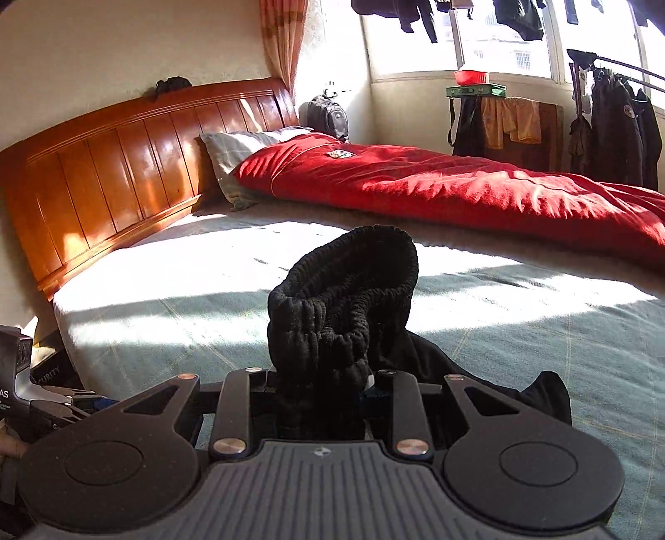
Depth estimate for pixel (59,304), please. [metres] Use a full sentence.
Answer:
The range from the camera to pixel (59,304) is 0.681 metres.
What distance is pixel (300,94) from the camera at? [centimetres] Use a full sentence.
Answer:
The depth of pixel (300,94) is 165.8 centimetres.
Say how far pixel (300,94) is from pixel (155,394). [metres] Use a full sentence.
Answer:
The direct distance between pixel (300,94) and pixel (155,394) works out to 2.005 metres.
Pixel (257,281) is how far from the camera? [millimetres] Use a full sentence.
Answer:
Pixel (257,281) has a depth from the camera of 611 millimetres.
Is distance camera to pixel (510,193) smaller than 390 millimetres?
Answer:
no
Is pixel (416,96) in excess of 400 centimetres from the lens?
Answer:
no
